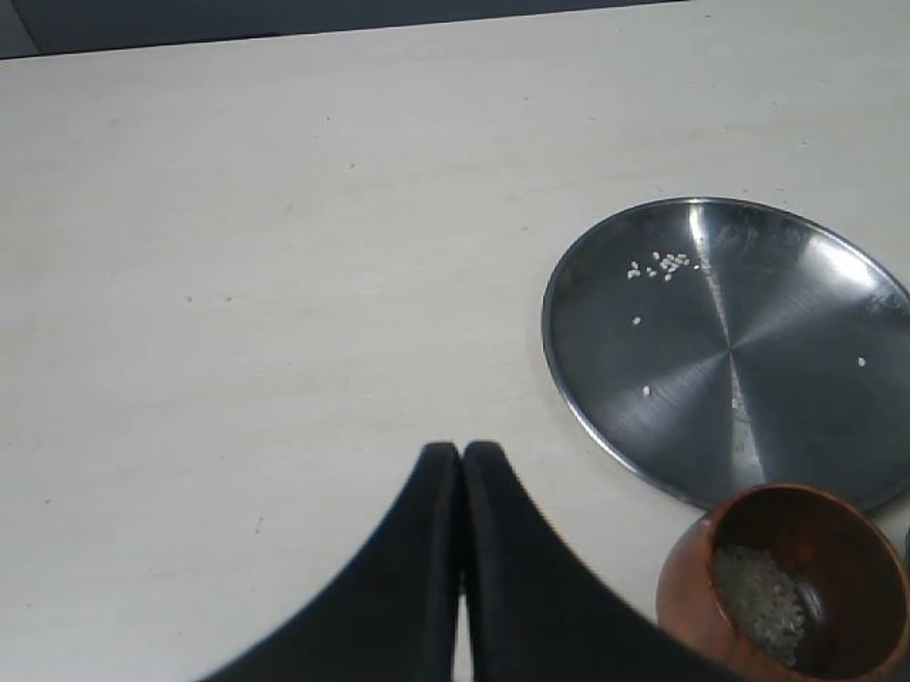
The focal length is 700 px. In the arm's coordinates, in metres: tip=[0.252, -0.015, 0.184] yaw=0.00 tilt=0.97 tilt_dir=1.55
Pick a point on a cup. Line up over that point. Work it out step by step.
Cup: at (825, 533)
Where the gripper would land: (440, 671)
Gap right in the picture ≈ 0.140 m
Gap up in the picture ≈ 0.038 m
Picture right, in the arm's axes = (cos(yaw), sin(yaw)) = (cos(0.00), sin(0.00)) = (1.000, 0.000)
Picture up, in the arm's axes = (-sin(yaw), cos(yaw)) = (0.000, 1.000)
Move = gap right × picture right + gap up × picture up = 0.140 × (1.000, 0.000) + 0.038 × (0.000, 1.000) = (0.140, 0.038) m
Goal = tip + move = (0.252, -0.015) + (0.140, 0.038) = (0.392, 0.023) m
Distance to move = √(0.140² + 0.038²) = 0.145 m
Lined up before the move (within 0.02 m)? 0.145 ≥ 0.02, so no
